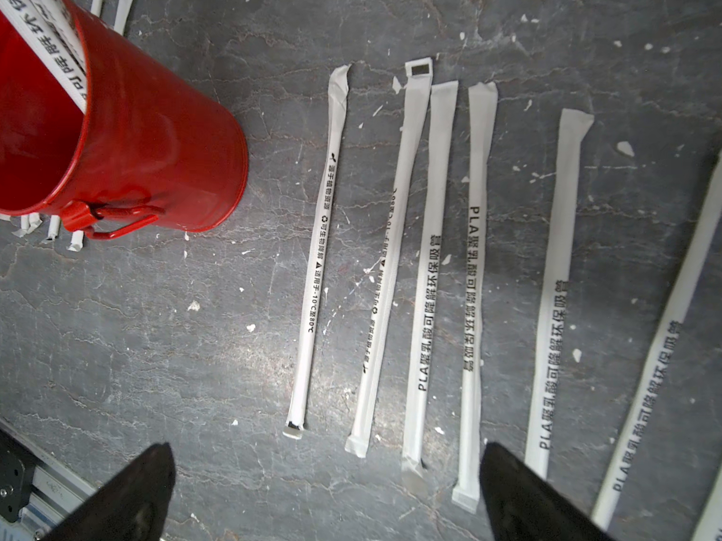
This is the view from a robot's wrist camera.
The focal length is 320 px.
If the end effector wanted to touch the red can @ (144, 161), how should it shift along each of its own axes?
Left 9.1 cm, then up 6.6 cm, then forward 9.6 cm
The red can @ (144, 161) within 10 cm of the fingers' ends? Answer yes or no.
No
